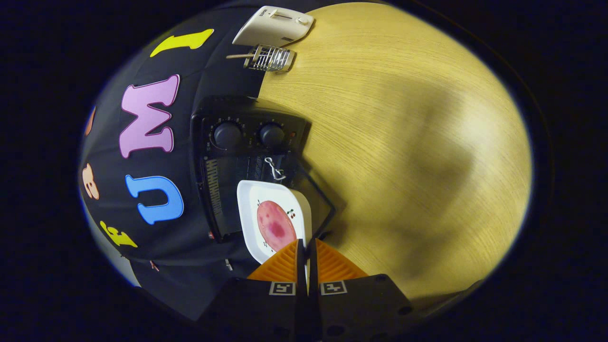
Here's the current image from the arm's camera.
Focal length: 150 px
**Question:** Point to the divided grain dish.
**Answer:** No divided grain dish visible.

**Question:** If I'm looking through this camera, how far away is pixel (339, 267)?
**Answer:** 8.8 centimeters.

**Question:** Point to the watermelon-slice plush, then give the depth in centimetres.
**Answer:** No watermelon-slice plush visible.

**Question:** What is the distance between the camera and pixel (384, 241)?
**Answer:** 16.5 centimeters.

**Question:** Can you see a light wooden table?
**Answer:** Yes.

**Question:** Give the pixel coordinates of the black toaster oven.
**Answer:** (246, 137)

